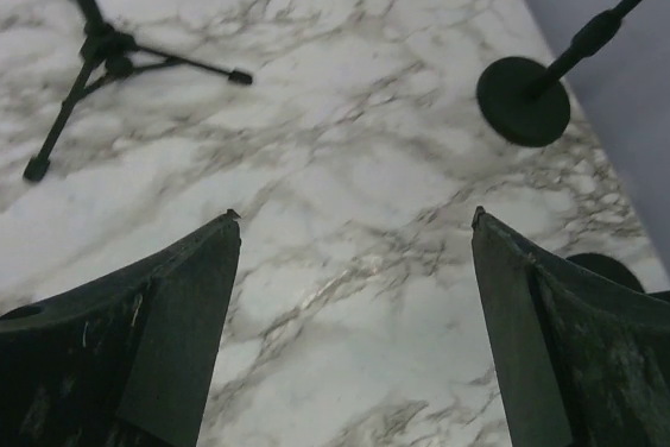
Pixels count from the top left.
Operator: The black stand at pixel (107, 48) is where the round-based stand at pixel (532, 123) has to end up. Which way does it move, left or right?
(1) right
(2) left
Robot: (2)
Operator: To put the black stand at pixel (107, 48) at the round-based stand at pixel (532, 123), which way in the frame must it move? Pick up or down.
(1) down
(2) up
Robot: (1)
